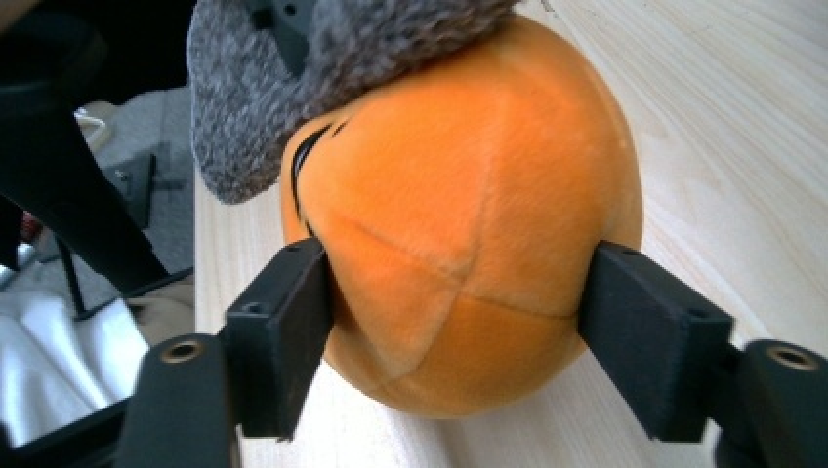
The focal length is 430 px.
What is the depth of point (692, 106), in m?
0.231
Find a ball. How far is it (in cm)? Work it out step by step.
Location: (469, 225)
Opposite edges: (396, 82), (548, 381)
Size in the image = sqrt((548 - 396)**2 + (381 - 82)**2) = 335 px
Actual size ~ 7.8 cm
Depth = focal length * actual size / size in the image = 430 * 7.8 / 335 = 10.0 cm
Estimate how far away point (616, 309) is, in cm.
8.2
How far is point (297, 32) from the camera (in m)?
0.108
